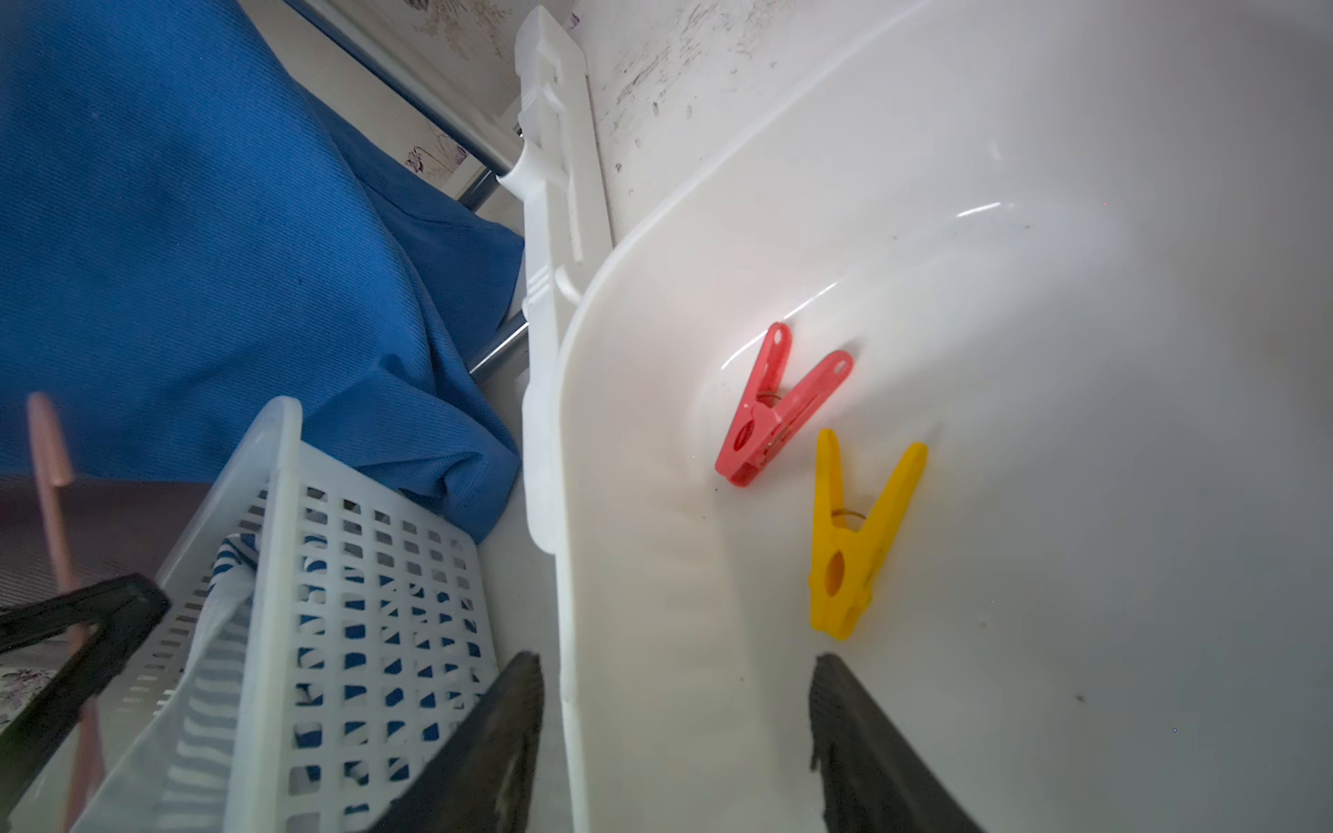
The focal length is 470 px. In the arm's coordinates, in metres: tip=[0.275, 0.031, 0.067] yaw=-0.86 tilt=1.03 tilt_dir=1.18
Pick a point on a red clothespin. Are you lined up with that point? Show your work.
Red clothespin: pixel (770, 418)
Spot straight below the gripper: (795, 665)
Error right in the image: about 0.004 m
Error up in the image: about 0.070 m
Image right, in the arm's axes = (cos(yaw), sin(yaw)) = (cos(-0.86), sin(-0.86)) = (0.652, -0.758)
Image up, in the arm's axes = (-sin(yaw), cos(yaw)) = (0.758, 0.652)
Move = error right * image right + error up * image up = 0.004 * (0.652, -0.758) + 0.070 * (0.758, 0.652) = (0.056, 0.043) m
Target = tip + move = (0.275, 0.031) + (0.056, 0.043) = (0.331, 0.074) m
Length of the move = sqrt(0.056^2 + 0.043^2) = 0.071 m
Lined up (within 0.02 m)? 0.071 >= 0.02, so no
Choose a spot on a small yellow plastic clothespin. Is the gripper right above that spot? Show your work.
Small yellow plastic clothespin: pixel (849, 553)
Spot straight below the gripper: (795, 665)
Error right in the image: about 0.023 m
Error up in the image: about 0.028 m
Image right, in the arm's axes = (cos(yaw), sin(yaw)) = (cos(-0.86), sin(-0.86)) = (0.652, -0.758)
Image up, in the arm's axes = (-sin(yaw), cos(yaw)) = (0.758, 0.652)
Move = error right * image right + error up * image up = 0.023 * (0.652, -0.758) + 0.028 * (0.758, 0.652) = (0.036, 0.001) m
Target = tip + move = (0.275, 0.031) + (0.036, 0.001) = (0.311, 0.032) m
Length of the move = sqrt(0.036^2 + 0.001^2) = 0.036 m
Lined up (within 0.02 m)? 0.036 >= 0.02, so no
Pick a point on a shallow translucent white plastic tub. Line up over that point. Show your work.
Shallow translucent white plastic tub: pixel (1029, 209)
Spot straight below the gripper: (795, 665)
Error right in the image: about 0.085 m
Error up in the image: about 0.114 m
Image right, in the arm's axes = (cos(yaw), sin(yaw)) = (cos(-0.86), sin(-0.86)) = (0.652, -0.758)
Image up, in the arm's axes = (-sin(yaw), cos(yaw)) = (0.758, 0.652)
Move = error right * image right + error up * image up = 0.085 * (0.652, -0.758) + 0.114 * (0.758, 0.652) = (0.142, 0.010) m
Target = tip + move = (0.275, 0.031) + (0.142, 0.010) = (0.417, 0.041) m
Length of the move = sqrt(0.142^2 + 0.010^2) = 0.142 m
Lined up to begin with (within 0.02 m)? 0.142 >= 0.02, so no
